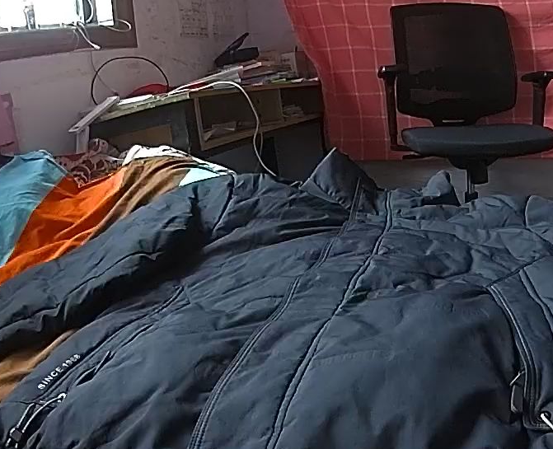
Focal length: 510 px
the spot at pixel x=133, y=102 depth value:
1.29 m
depth reading for the spot at pixel x=479, y=7:
1.72 m
3D dist the spot at pixel x=133, y=102 to the spot at pixel x=121, y=198:
0.49 m
lens-to-spot at pixel x=522, y=113 distance:
1.75 m
viewer distance to the spot at pixel x=121, y=198:
0.91 m
